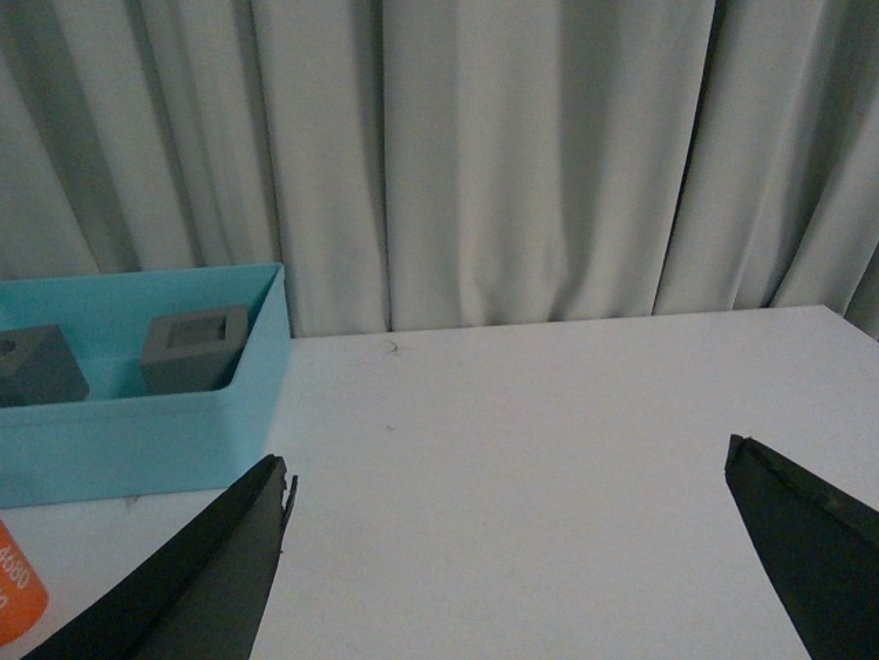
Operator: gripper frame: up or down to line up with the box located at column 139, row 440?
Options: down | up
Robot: down
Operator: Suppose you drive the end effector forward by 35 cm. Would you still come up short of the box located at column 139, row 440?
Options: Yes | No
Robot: No
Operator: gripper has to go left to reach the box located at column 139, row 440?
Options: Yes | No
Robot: Yes
